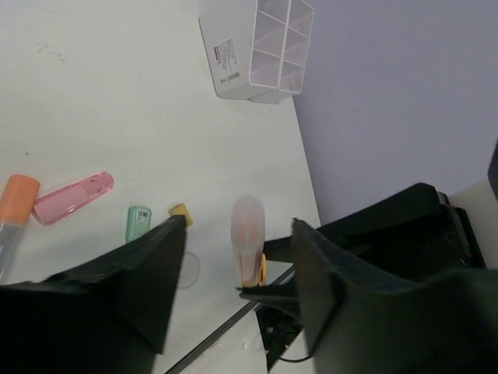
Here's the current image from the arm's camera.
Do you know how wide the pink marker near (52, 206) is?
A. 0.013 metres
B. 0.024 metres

B

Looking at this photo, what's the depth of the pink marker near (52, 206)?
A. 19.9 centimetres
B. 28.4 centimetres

B

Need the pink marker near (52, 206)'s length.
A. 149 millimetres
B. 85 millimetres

B

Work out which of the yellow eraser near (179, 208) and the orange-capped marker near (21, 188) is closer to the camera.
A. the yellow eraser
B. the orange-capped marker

B

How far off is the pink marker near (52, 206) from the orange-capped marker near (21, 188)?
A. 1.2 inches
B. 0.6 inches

A

